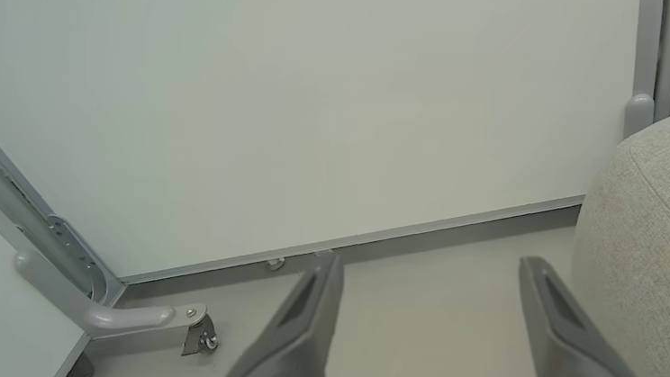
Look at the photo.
Comparing the surface at (60, 265) and the surface at (198, 13), the more distant object is the surface at (60, 265).
The picture puts the surface at (77, 41) at a depth of 66.2 centimetres.
Weighing the surface at (158, 259) against the surface at (423, 4) for camera distance, the nearer is the surface at (423, 4).
Seen from the camera, the surface at (366, 86) lies at a depth of 63.5 centimetres.
The depth at the surface at (219, 293) is 90.7 centimetres.
The direct distance between the surface at (77, 41) and the surface at (423, 4) works out to 46.0 centimetres.
